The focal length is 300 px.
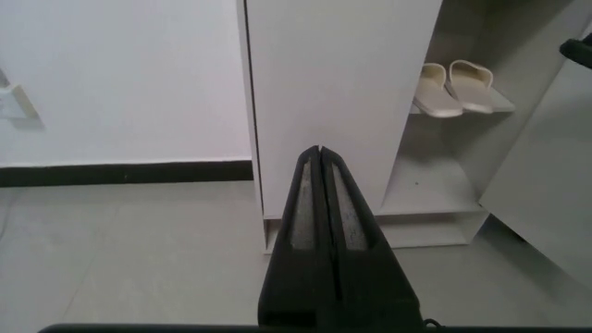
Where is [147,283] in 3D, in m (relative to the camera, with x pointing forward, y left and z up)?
(0.599, 0.292, -0.225)

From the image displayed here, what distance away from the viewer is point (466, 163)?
65.0 centimetres

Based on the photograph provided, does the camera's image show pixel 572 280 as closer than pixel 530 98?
No

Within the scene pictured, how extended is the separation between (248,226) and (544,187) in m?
0.56

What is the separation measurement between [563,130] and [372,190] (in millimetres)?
284

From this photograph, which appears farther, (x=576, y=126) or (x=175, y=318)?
(x=175, y=318)

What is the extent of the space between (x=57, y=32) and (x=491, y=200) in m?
0.86

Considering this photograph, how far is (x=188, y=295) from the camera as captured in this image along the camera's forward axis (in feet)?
1.91

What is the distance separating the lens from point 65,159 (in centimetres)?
73.8

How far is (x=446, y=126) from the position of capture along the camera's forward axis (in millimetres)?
727

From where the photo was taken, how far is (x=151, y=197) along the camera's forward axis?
2.499 ft

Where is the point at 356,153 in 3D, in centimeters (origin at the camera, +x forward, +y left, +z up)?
(47.2, -9.7, 2.7)

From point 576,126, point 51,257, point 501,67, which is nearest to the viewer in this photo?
point 576,126

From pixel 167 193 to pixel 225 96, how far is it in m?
0.30

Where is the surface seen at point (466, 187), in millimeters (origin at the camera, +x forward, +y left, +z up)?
(632, -362, -36)

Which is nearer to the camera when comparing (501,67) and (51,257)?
(501,67)

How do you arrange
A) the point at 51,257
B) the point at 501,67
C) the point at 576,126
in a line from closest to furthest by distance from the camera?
the point at 576,126 < the point at 501,67 < the point at 51,257

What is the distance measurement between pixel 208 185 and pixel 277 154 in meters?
0.40

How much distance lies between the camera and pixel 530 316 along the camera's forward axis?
571 mm

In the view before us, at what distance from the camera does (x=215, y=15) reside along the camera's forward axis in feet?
1.81

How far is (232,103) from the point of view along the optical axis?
0.67 metres

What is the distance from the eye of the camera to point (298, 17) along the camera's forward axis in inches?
13.06

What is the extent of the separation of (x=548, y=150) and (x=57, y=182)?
41.12 inches
